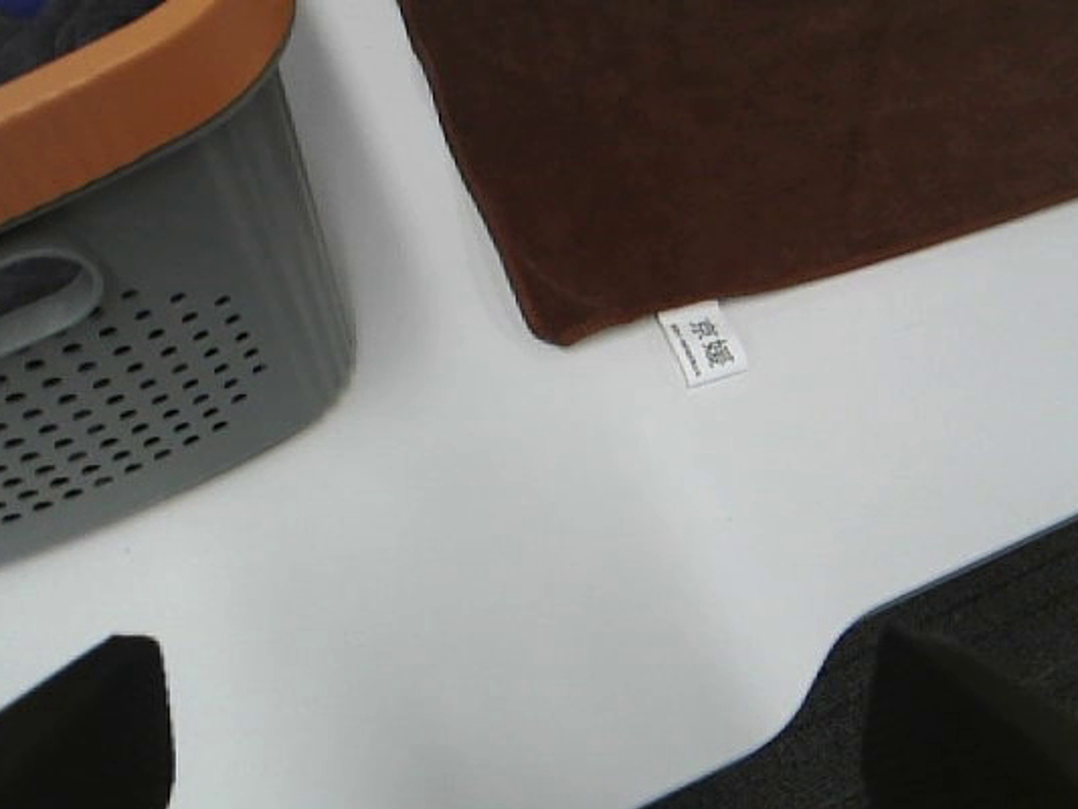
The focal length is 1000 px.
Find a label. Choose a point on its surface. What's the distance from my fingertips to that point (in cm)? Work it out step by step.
Where the fingertips would meet: pixel (517, 703), depth ≈ 12.1 cm
Label: pixel (702, 342), depth ≈ 39.6 cm
Ahead = object depth − fingertip depth = 39.6 − 12.1 = 27.5 cm
Right of the fingertips ≈ 7.3 cm
Down from the fingertips ≈ -7.1 cm
Straight-line distance = √(ahead² + right² + down²) = √(27.5² + 7.3² + (-7.1)²) = 29.3 cm
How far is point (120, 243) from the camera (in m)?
0.252
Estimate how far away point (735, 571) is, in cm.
35.6
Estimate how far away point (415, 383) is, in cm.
39.4
